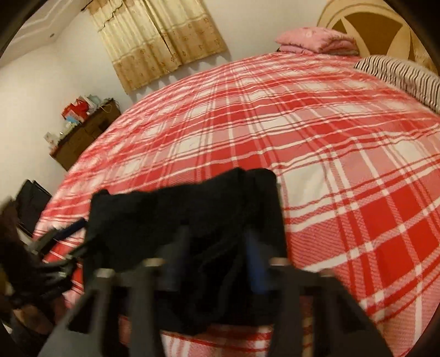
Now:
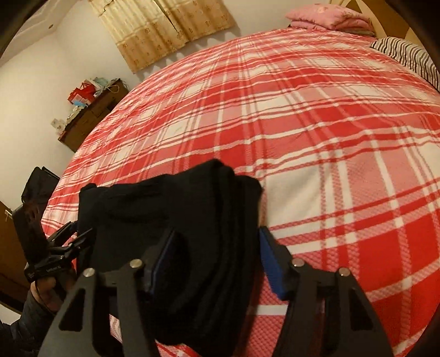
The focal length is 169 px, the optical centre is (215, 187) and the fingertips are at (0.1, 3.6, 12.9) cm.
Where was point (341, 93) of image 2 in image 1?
[330, 112]
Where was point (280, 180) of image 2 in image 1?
[294, 174]
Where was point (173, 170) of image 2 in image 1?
[196, 178]
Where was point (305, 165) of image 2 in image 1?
[310, 163]
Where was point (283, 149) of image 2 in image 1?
[291, 155]
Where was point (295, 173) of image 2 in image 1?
[304, 168]
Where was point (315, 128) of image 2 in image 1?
[313, 139]
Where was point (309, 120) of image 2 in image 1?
[307, 134]
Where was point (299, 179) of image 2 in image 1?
[308, 172]
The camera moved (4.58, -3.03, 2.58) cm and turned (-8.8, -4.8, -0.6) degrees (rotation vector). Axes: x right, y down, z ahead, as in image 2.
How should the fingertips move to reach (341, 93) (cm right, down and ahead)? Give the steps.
Match in image 1: (330, 112)
Lens distortion: large, but it mostly cancels out here
With the camera's turn undone = (330, 112) rotated by (8.8, 4.8, 0.6) degrees = (365, 73)
Parallax in x = 365 − 341 = 24 px
Pixels from centre = 365 − 215 = 150 px
Depth = (focal length × move right − pixels from centre × move ahead) ÷ parallax = (169 × 4.58 − 150 × 2.58) ÷ 24 = (774.02 − 387) ÷ 24 = 387.02 ÷ 24 = 16.1 cm
Right of the camera ≈ 18.1 cm
Down from the camera ≈ -13.5 cm
Offset = (right, down, depth) − fingertips = (18.1, -13.5, 16.1) − (0.1, 3.6, 12.9) = (18.0, -17.1, 3.2) cm
Between the fingers? no
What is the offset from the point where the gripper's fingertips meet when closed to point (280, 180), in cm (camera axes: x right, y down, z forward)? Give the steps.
Match in image 1: (294, 174)
Lens distortion: too large to triangulate
Estimated depth ≈ 12.8 cm
Right of the camera ≈ 5.2 cm
Down from the camera ≈ -0.6 cm
Offset = (right, down, depth) − fingertips = (5.2, -0.6, 12.8) − (0.1, 3.6, 12.9) = (5.1, -4.2, -0.1) cm
Between the fingers? no
